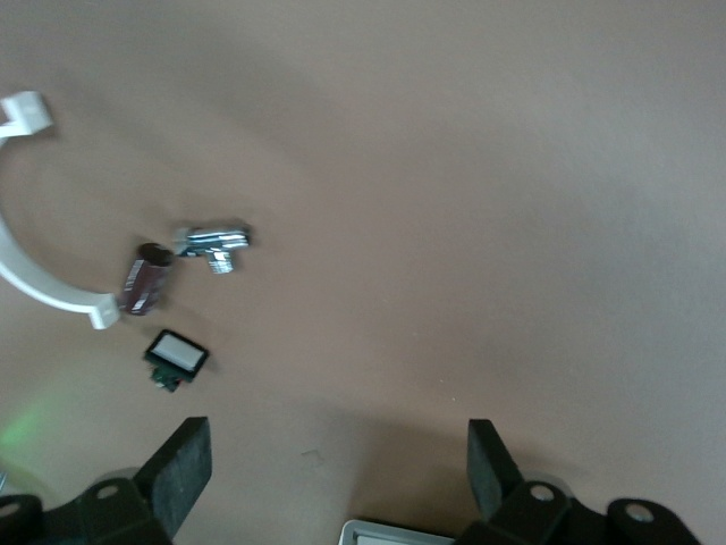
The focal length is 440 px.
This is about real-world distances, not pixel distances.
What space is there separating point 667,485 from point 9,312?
2.248 feet

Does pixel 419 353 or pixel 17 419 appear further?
pixel 17 419

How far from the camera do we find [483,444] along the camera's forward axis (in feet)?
0.428

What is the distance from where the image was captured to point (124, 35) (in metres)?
0.297

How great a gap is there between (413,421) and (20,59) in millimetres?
439

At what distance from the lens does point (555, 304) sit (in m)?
0.364

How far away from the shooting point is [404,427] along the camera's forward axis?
0.446 m

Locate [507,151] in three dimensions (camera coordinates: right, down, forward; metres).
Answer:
(0.100, -0.089, 0.310)

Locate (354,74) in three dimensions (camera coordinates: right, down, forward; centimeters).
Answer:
(-0.8, -13.7, 29.5)

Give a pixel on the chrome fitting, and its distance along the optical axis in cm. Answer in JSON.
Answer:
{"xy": [217, 241], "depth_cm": 34.4}

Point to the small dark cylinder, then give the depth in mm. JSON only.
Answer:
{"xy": [145, 278], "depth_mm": 363}

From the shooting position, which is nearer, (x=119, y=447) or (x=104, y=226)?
(x=104, y=226)

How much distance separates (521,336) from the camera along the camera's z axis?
38.1 centimetres

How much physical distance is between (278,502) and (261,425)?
12.8 centimetres

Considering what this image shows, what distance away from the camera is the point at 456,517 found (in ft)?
1.669

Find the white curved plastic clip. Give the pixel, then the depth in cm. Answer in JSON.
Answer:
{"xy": [34, 273], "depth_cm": 39.4}

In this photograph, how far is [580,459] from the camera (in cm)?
44.5

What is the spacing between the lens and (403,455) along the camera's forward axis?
18.37 inches

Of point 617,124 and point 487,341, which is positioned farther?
point 487,341

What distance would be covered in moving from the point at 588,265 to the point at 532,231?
5.5 centimetres
